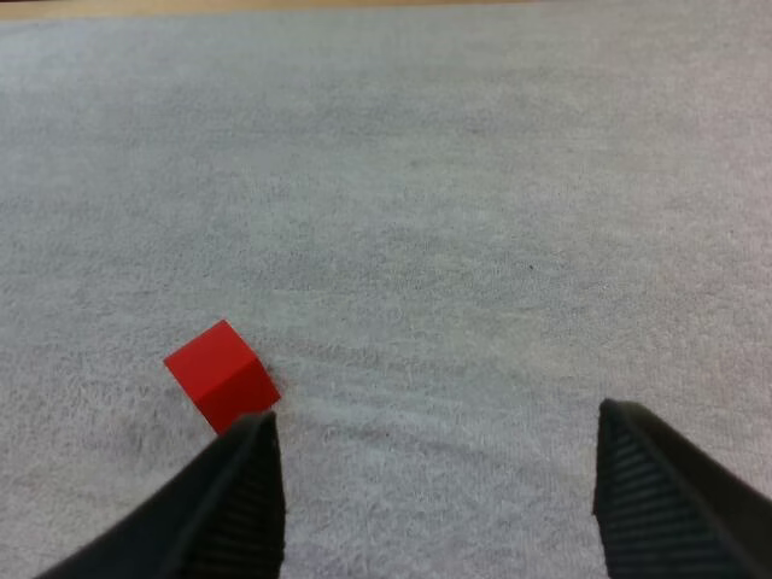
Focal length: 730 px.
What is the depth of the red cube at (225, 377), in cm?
35.1
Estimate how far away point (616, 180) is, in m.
0.487
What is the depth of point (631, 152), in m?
0.503
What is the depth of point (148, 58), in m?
0.718
